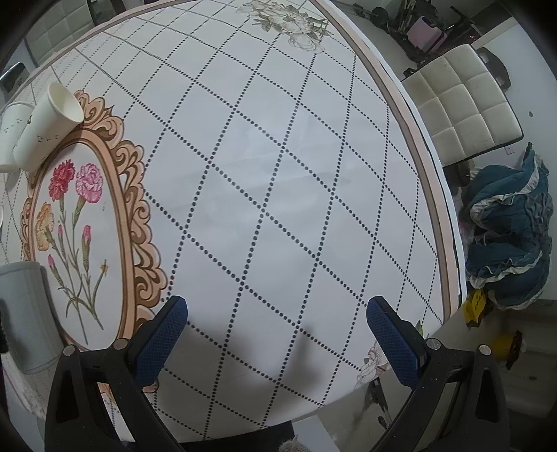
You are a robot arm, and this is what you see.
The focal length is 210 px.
How far back from the lens is the spot at (307, 204)? No need to be exact. Say it as you would aloud. Nineteen centimetres
Camera distance of the spot at (279, 377)? No need to be exact. Say it as you would aloud. Seventeen centimetres
depth of the spot at (441, 120)
No need to be exact. Say it as you would aloud. Fifty-three centimetres
From where the camera stands, is the spot at (334, 127) or the spot at (177, 382) closer? The spot at (177, 382)
Any idea how far the spot at (279, 377) is from the spot at (342, 243)? No need to be exact. Say it as you would aloud. Fourteen centimetres
How much further from the camera does the spot at (342, 243) appear to be than the spot at (187, 284)? No need to be exact. Say it as you would aloud. Three centimetres
